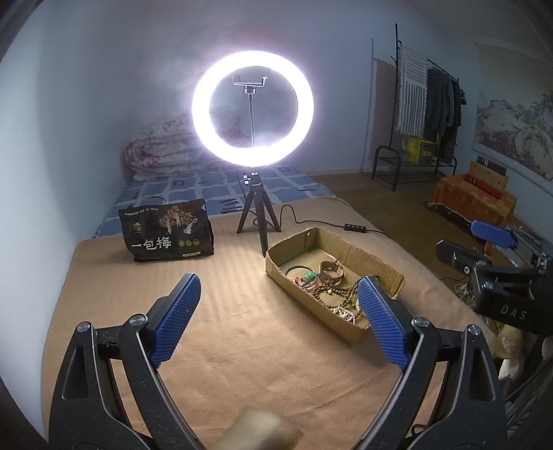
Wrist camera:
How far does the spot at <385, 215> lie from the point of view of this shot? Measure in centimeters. 140.3 cm or so.
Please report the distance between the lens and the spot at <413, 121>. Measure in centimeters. About 164.8 cm from the camera.
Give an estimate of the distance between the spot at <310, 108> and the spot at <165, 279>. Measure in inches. They're about 19.7 in apart.
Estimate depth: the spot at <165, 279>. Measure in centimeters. The camera is 42.8 cm from the spot at <165, 279>.
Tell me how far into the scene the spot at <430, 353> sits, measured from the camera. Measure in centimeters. 5.1 cm, roughly.
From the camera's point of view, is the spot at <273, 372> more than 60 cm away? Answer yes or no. no
